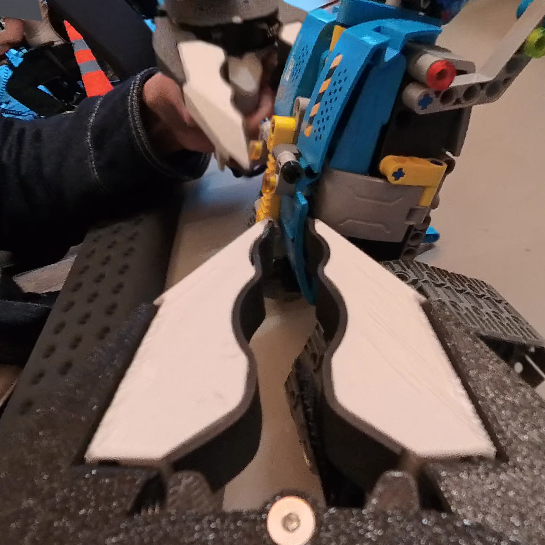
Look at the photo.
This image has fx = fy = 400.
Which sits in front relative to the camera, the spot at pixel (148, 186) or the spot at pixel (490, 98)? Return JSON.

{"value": "spot at pixel (490, 98)"}

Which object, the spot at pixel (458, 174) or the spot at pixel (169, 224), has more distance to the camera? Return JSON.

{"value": "spot at pixel (169, 224)"}

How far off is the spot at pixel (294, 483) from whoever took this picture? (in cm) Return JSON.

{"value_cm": 19.3}

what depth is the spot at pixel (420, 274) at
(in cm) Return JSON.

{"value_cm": 15.4}

